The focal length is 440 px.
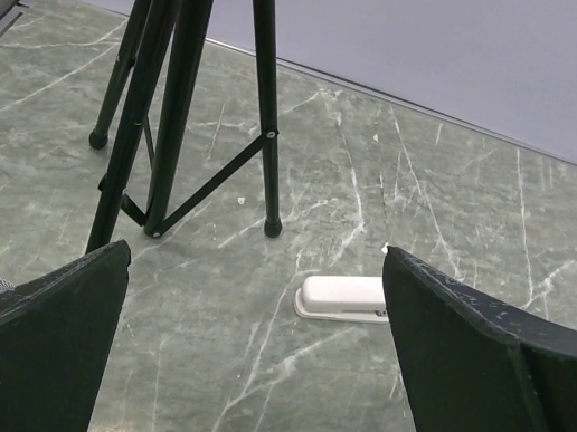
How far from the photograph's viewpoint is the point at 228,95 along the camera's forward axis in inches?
22.94

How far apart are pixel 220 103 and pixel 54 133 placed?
20.7 centimetres

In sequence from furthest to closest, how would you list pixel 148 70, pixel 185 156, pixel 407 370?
1. pixel 185 156
2. pixel 148 70
3. pixel 407 370

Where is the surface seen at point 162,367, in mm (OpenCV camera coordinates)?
(-102, 123, 354)

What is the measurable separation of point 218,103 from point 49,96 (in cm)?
19.9

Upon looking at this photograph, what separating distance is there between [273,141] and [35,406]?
0.894 feet

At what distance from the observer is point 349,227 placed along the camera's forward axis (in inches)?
20.30

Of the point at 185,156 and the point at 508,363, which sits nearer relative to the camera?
the point at 508,363

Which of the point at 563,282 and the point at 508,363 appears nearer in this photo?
the point at 508,363

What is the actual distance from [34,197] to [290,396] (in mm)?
298

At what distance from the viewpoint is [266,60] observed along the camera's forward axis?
27.8cm

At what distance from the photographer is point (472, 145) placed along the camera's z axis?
0.710m

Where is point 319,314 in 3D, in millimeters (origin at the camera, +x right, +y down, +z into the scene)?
(29, 93, 421)

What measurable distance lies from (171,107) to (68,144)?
22.2 cm

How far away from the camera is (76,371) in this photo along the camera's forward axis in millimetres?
109

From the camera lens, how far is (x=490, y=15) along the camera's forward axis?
24.34 inches

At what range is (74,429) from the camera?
10.9 centimetres

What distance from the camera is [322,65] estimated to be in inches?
27.60

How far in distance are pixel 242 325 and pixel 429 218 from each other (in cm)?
29.8

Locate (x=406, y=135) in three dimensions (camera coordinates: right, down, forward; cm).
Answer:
(17.8, -12.2, 66.4)

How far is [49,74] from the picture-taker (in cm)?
49.7

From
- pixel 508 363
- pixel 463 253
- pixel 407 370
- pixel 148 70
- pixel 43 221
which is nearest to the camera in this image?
pixel 508 363

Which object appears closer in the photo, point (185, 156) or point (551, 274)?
point (185, 156)
